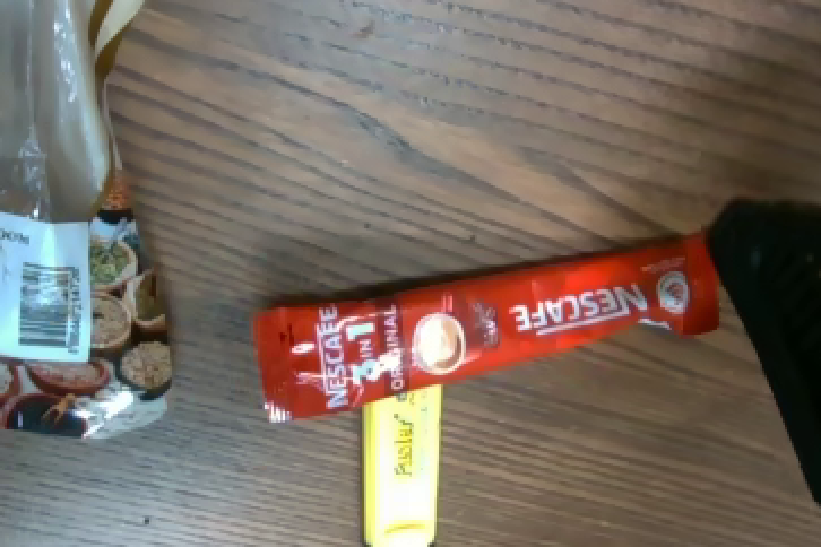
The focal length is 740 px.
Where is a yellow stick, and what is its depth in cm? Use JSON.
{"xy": [399, 511], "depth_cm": 24.4}
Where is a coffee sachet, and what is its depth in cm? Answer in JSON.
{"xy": [485, 335], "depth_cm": 22.0}
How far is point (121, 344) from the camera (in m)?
0.20
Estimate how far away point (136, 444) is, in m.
0.23
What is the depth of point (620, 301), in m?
0.23
